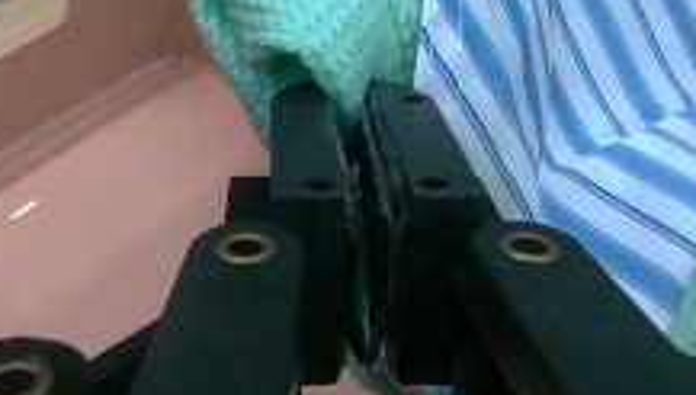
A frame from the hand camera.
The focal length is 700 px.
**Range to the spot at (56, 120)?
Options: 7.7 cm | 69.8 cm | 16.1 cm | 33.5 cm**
33.5 cm

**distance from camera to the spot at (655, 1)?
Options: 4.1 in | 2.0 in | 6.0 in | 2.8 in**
6.0 in

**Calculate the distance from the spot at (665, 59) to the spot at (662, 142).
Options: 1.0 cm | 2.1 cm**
2.1 cm

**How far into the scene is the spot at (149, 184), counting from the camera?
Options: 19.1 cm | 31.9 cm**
31.9 cm

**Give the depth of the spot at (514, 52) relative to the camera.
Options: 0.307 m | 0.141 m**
0.141 m

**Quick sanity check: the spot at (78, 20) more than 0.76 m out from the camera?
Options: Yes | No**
No

